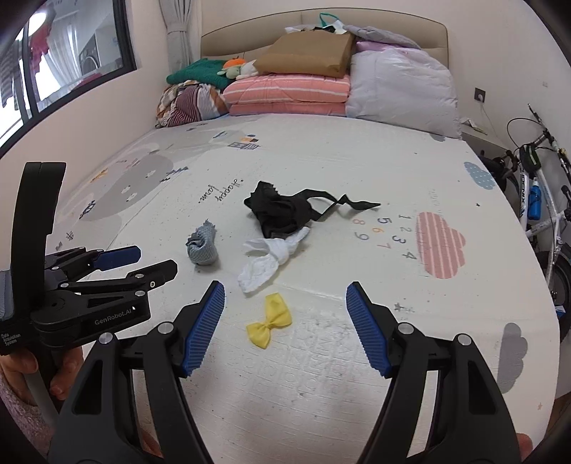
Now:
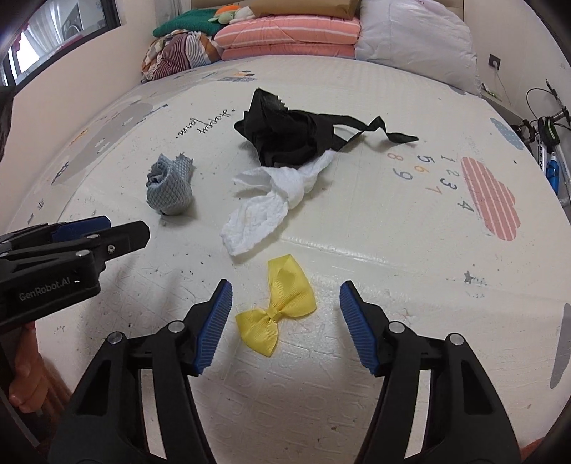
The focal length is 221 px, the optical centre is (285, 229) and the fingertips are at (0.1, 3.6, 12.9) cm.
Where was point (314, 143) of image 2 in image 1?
[295, 222]
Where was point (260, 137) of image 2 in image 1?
[261, 215]
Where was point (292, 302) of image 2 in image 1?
[277, 318]
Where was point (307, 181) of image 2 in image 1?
[290, 248]
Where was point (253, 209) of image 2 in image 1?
[257, 265]
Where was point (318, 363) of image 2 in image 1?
[292, 353]
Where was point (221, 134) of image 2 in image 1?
[233, 203]
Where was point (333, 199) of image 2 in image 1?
[308, 257]
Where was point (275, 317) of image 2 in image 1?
[268, 326]
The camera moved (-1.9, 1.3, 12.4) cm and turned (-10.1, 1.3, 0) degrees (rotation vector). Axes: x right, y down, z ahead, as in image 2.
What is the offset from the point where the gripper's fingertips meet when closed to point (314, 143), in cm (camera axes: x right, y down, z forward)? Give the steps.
In image 1: (295, 222)
Lens distortion: too large to triangulate
Depth ≈ 19.1 cm
Right of the camera ≈ 2.7 cm
Down from the camera ≈ -7.9 cm
Offset = (right, down, depth) - fingertips = (2.7, -7.9, 19.1) - (0.1, 3.6, 12.9) = (2.6, -11.5, 6.2) cm
Would the fingertips close on that exact spot? no
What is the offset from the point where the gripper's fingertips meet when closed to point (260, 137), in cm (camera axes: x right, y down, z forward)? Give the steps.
In image 1: (261, 215)
Lens distortion: too large to triangulate
Depth ≈ 21.6 cm
Right of the camera ≈ -2.6 cm
Down from the camera ≈ -9.6 cm
Offset = (right, down, depth) - fingertips = (-2.6, -9.6, 21.6) - (0.1, 3.6, 12.9) = (-2.7, -13.2, 8.7) cm
Would the fingertips close on that exact spot? no
